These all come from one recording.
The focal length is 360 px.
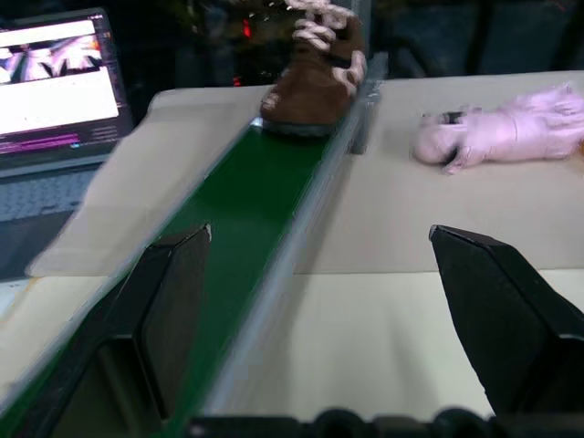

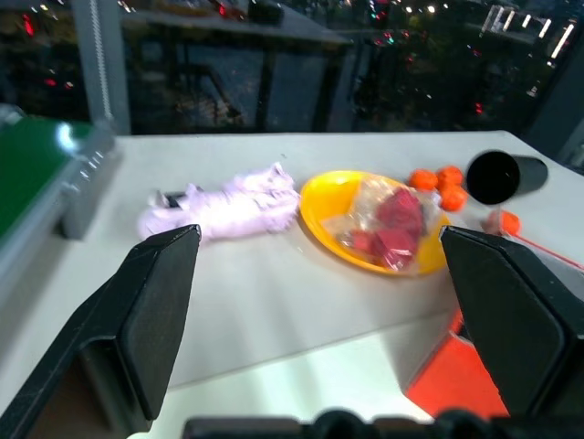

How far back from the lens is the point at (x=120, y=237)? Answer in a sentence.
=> Relative to the camera, the point at (x=120, y=237) sits at a depth of 36.4 centimetres.
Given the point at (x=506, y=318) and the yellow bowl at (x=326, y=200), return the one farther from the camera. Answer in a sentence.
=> Looking at the point at (x=506, y=318) and the yellow bowl at (x=326, y=200), the one further back is the yellow bowl at (x=326, y=200).
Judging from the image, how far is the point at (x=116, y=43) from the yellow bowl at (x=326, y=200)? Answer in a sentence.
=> The vector from the point at (x=116, y=43) to the yellow bowl at (x=326, y=200) has a length of 44.6 centimetres.
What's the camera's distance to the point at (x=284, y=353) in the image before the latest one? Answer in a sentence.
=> The camera sees the point at (x=284, y=353) in the image before the latest one at a depth of 22.9 centimetres.
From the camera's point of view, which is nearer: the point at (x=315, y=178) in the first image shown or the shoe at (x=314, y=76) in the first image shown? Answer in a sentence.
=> Comparing the point at (x=315, y=178) in the first image shown with the shoe at (x=314, y=76) in the first image shown, the nearer to the camera is the point at (x=315, y=178) in the first image shown.
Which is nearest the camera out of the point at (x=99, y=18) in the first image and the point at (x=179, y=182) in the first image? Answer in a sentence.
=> Of the point at (x=99, y=18) in the first image and the point at (x=179, y=182) in the first image, the lower depth value goes to the point at (x=179, y=182) in the first image.
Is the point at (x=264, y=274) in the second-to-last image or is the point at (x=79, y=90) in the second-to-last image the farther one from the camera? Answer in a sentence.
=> Ranking the point at (x=264, y=274) in the second-to-last image and the point at (x=79, y=90) in the second-to-last image by depth, the farther comes out as the point at (x=79, y=90) in the second-to-last image.
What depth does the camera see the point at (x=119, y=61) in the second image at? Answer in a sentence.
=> The depth at the point at (x=119, y=61) in the second image is 61.4 centimetres.
